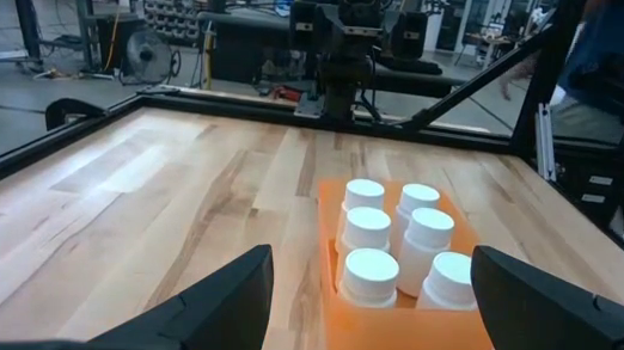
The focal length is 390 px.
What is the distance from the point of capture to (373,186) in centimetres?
32.7

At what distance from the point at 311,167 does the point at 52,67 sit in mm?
4170

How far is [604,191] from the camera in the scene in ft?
2.456

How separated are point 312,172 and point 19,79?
3.951 metres

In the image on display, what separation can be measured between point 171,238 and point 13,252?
124 mm

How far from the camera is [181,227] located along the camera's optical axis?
0.399 metres

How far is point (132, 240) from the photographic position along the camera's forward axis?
1.216 ft

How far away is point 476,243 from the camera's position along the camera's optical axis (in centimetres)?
31.9

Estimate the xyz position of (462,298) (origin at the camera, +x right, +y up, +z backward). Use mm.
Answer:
(97, -80, -241)

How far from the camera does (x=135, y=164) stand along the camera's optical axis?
1.692ft

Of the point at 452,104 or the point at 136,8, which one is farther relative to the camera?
the point at 136,8

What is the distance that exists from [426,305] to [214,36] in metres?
1.017

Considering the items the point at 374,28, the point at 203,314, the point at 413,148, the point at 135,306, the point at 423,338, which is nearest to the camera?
the point at 203,314

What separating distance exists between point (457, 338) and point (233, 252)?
0.214 meters

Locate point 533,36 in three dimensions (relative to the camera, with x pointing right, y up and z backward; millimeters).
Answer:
(393, 245, -667)

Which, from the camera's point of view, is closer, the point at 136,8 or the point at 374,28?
the point at 374,28

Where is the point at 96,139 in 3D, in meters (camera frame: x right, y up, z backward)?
(-0.304, 0.050, -0.572)

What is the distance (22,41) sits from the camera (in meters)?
3.929

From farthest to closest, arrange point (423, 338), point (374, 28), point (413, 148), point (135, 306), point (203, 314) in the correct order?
point (413, 148), point (374, 28), point (135, 306), point (423, 338), point (203, 314)

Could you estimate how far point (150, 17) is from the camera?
3.768 metres

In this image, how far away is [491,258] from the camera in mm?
91

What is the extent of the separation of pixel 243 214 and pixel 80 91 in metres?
3.604

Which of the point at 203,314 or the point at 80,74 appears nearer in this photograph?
the point at 203,314
